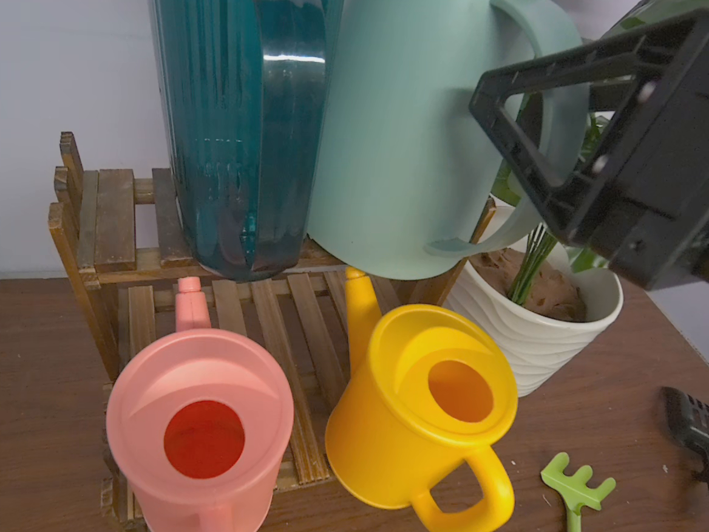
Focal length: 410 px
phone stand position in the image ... Phone stand not found
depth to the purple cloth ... No purple cloth in view
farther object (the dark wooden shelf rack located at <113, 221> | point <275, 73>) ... The dark wooden shelf rack located at <113, 221>
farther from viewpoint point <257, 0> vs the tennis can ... Can't see any tennis can
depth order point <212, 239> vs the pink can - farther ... Point <212, 239>
